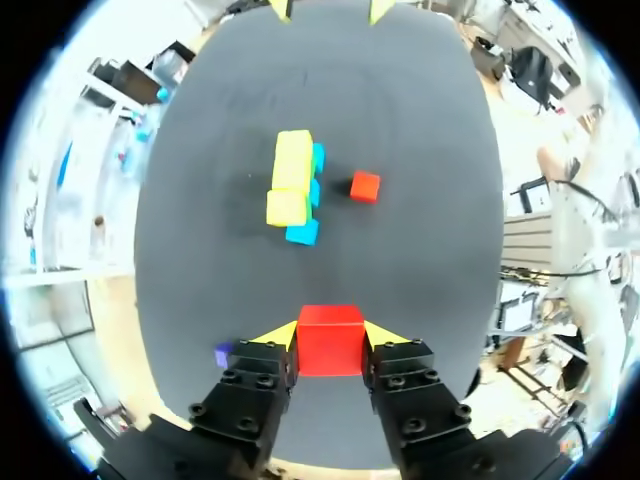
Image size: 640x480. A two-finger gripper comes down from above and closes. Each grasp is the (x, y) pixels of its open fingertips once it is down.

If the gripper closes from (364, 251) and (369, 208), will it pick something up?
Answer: No

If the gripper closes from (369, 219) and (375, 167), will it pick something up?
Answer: Yes

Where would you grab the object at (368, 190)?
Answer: [[344, 186], [383, 195]]

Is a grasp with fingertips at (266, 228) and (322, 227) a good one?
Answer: No

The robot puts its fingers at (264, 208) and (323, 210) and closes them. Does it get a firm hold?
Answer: Yes

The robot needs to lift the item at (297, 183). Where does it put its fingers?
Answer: [[265, 183], [331, 181]]

